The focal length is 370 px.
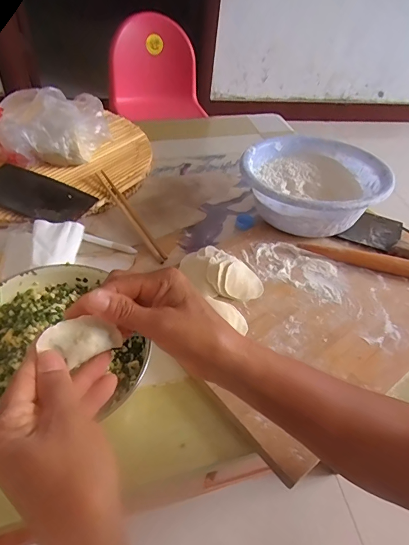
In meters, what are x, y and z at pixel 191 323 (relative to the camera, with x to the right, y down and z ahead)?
(-0.009, 0.036, 0.262)

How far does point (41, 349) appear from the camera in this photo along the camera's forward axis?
0.236 m

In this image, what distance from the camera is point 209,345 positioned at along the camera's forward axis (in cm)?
26.4

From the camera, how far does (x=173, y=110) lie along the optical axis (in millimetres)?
1441

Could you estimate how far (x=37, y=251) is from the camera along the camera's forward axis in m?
0.498

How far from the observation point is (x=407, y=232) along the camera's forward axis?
0.685 meters

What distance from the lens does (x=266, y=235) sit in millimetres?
620

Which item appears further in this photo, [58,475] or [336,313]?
[336,313]

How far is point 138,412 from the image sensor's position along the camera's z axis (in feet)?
1.274

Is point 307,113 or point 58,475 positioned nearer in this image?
point 58,475

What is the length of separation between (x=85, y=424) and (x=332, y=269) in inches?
18.04

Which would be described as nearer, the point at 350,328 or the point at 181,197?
the point at 350,328

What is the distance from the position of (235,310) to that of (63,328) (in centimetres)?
27.1

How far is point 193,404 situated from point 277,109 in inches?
69.14

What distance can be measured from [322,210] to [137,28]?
3.711 feet

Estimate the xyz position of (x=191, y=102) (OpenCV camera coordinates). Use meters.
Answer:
(-0.047, -0.626, 1.407)

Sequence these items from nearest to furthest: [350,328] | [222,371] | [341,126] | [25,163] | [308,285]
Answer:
1. [222,371]
2. [350,328]
3. [308,285]
4. [25,163]
5. [341,126]

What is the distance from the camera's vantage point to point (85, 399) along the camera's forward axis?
0.801ft

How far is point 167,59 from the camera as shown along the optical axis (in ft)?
4.408

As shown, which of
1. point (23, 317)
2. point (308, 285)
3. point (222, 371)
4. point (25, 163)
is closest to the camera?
point (222, 371)

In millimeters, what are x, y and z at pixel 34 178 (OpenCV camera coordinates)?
(-300, -165, 661)

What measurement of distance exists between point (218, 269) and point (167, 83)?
112.3 centimetres

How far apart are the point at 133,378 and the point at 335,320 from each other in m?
0.284
